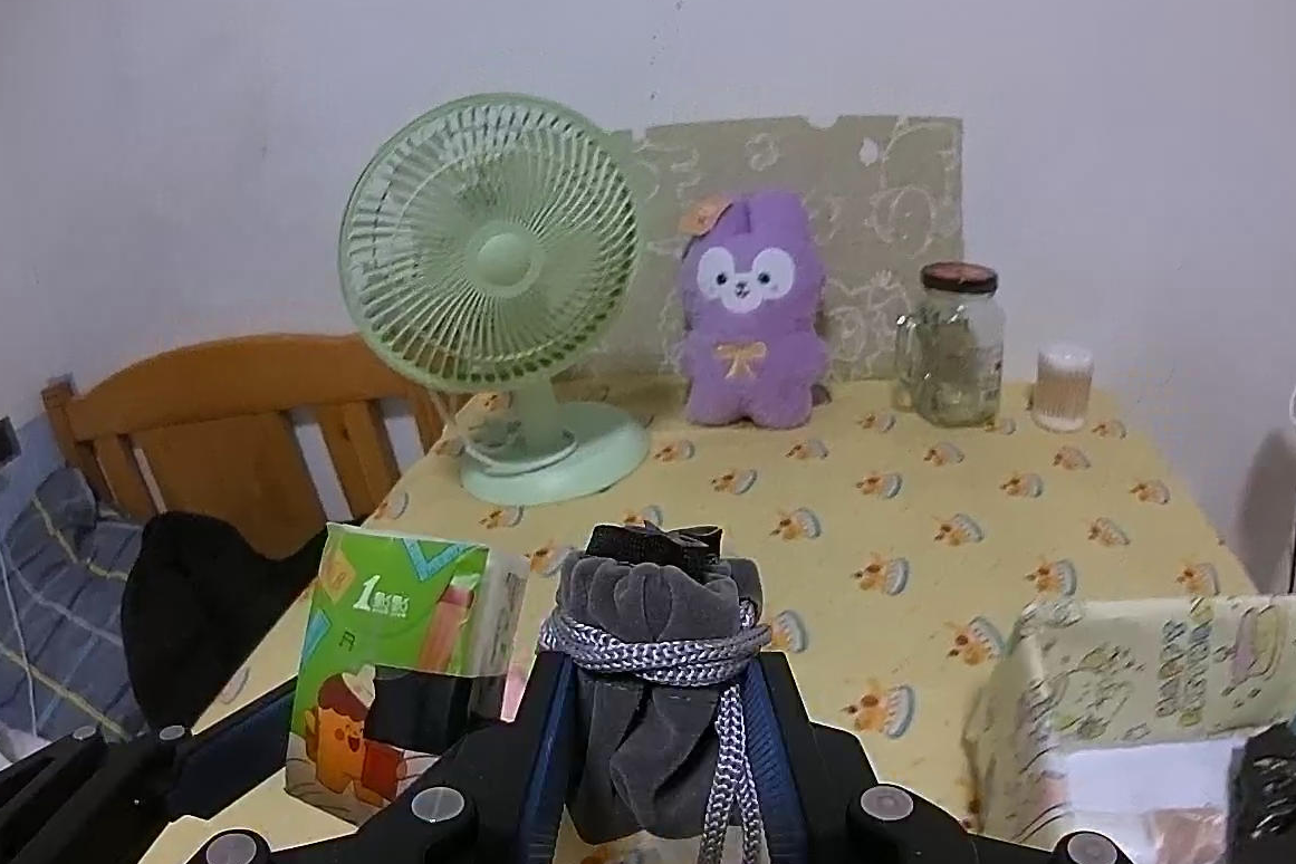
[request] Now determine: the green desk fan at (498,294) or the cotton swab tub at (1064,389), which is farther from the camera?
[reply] The cotton swab tub
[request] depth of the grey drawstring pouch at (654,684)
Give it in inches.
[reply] Approx. 4.5 in
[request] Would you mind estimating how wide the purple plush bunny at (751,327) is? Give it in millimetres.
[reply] Approx. 127 mm
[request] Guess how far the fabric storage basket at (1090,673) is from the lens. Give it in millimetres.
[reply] Approx. 243 mm
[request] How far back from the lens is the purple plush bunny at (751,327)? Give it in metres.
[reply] Approx. 0.592 m
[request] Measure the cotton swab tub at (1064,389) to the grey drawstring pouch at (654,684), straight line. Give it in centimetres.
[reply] Approx. 58.2 cm
